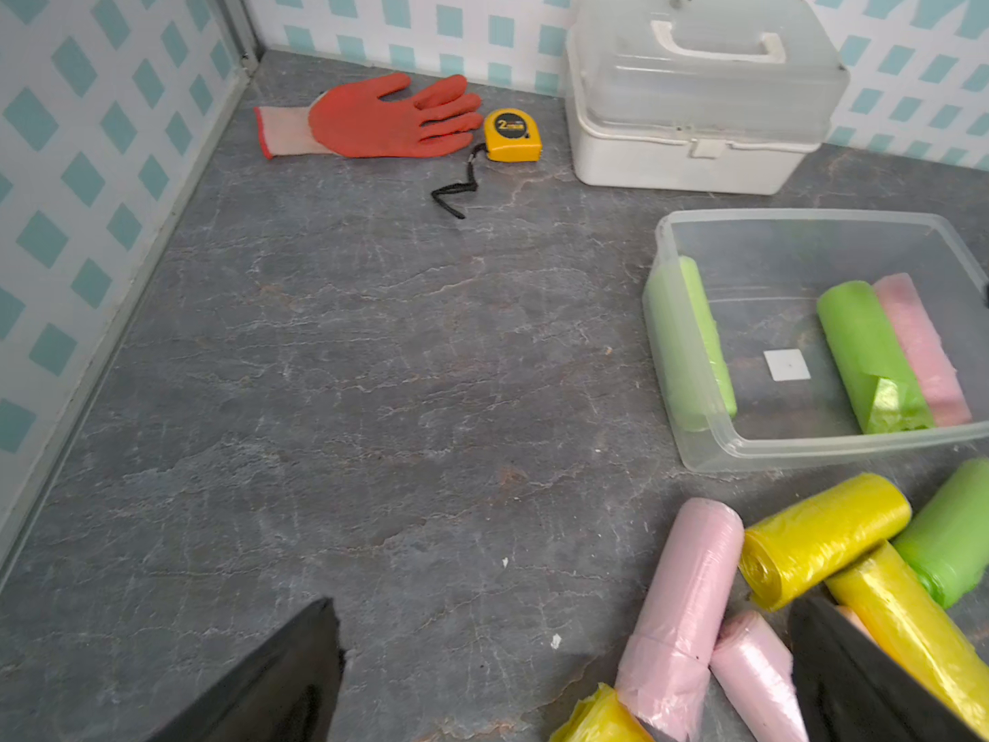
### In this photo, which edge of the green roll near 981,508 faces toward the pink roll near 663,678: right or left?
left

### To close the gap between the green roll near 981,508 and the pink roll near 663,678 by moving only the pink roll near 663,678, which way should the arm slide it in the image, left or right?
right

